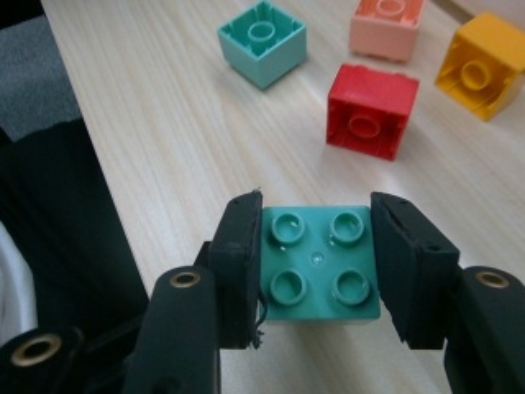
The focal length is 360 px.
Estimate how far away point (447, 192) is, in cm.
14.8
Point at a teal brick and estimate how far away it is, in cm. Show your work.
Location: (263, 36)
Edges: (231, 65), (298, 20)
Apparent size = √((298 − 231)² + (65 − 20)²) = 81 px
Real size ≈ 3.9 cm
Depth = focal length × real size / apparent size = 360 × 3.9 / 81 = 17.3 cm
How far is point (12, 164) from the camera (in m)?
0.27
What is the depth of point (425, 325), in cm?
7.4
